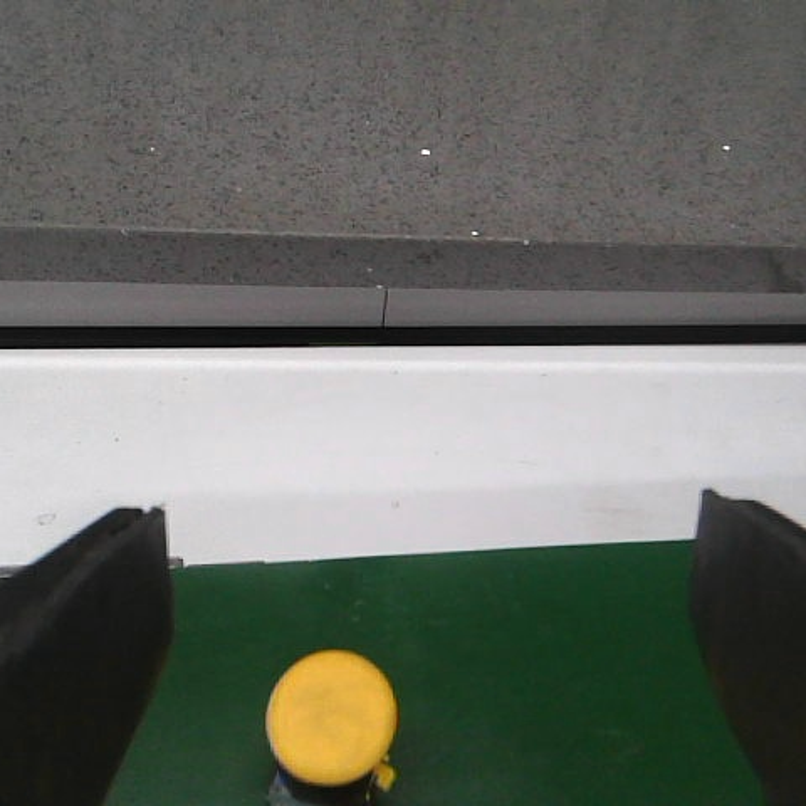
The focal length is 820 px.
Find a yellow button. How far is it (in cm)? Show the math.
Position in the image: (331, 714)
Edges: (267, 717), (397, 717)
Apparent size = 397 - 267 = 130 px
True size ≈ 3.5 cm
Depth = focal length · true size / apparent size = 820 · 3.5 / 130 = 22.1 cm
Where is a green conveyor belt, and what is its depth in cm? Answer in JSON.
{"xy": [543, 667], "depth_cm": 33.6}
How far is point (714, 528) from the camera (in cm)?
10.9
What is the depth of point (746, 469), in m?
0.502
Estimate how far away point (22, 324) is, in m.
0.499
